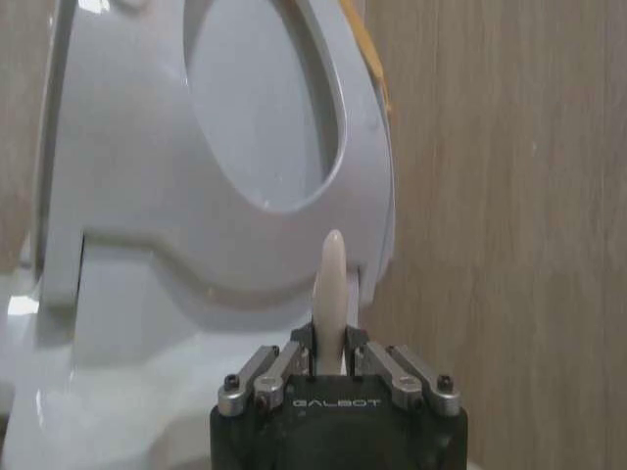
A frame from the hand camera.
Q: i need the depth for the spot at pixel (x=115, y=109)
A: 9.9 in
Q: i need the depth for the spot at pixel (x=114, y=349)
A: 10.5 in
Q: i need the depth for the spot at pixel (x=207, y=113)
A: 14.4 in
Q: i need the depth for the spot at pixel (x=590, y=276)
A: 19.3 in
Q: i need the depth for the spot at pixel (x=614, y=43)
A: 19.6 in
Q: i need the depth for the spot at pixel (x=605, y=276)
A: 18.7 in
